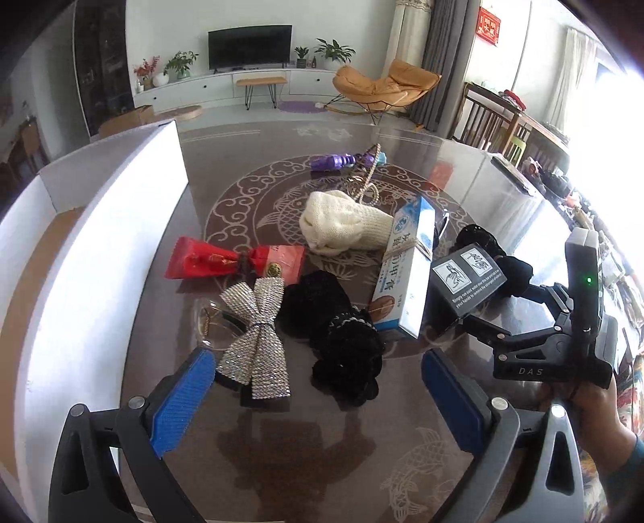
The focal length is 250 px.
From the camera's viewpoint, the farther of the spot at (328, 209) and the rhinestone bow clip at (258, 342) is the spot at (328, 209).
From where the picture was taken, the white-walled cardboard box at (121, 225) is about 15.6 cm away.
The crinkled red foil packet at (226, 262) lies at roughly 19.6 cm from the camera.
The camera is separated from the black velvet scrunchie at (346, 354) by 14.8 cm.
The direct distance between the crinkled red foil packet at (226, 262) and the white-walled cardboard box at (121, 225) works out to 10.1 cm.
